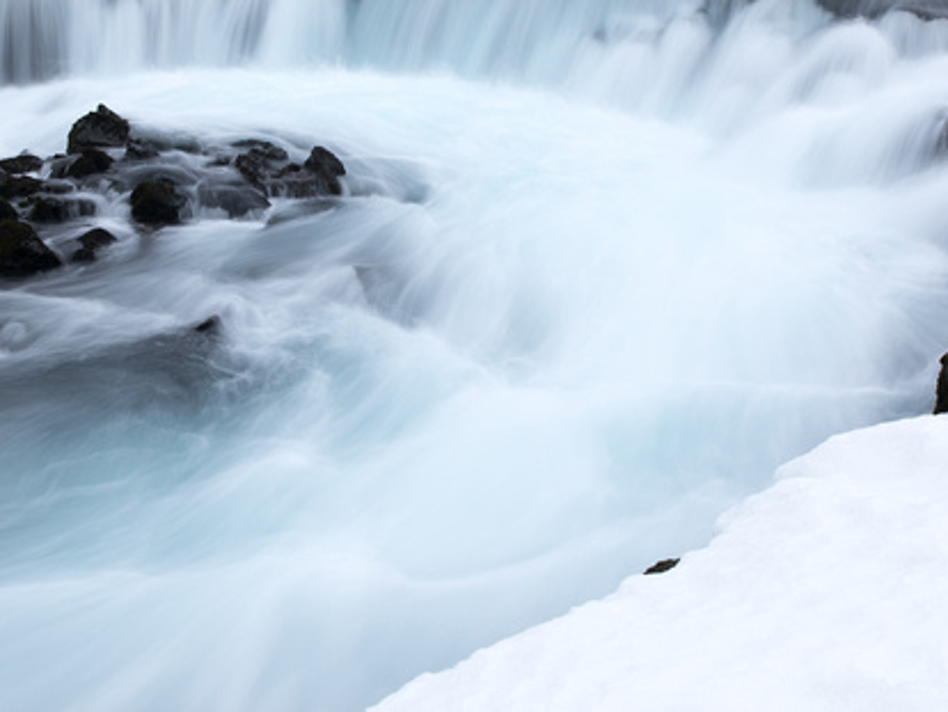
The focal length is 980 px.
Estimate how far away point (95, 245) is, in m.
7.730
